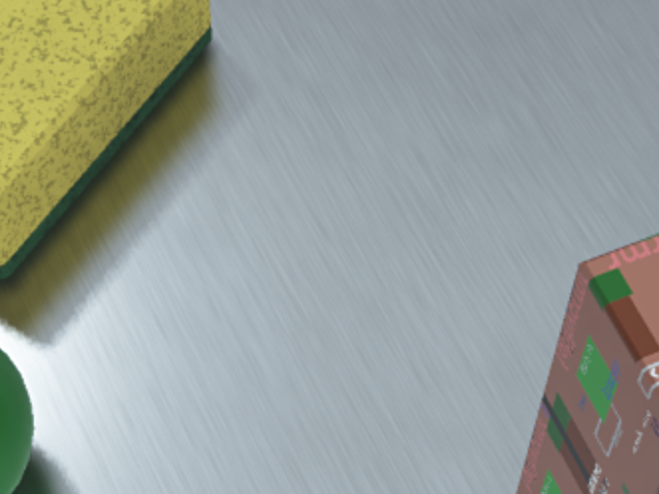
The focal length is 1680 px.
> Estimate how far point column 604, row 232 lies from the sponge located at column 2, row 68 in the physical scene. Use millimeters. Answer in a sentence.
From the sponge located at column 2, row 68 to point column 604, row 232 it is 177 mm.
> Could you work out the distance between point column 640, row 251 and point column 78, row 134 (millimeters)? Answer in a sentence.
A string stretched from point column 640, row 251 to point column 78, row 134 would measure 220 mm.
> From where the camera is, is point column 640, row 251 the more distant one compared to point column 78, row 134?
no
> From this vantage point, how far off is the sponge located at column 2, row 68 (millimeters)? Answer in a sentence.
Along the camera's viewing axis, the sponge located at column 2, row 68 is 471 mm out.
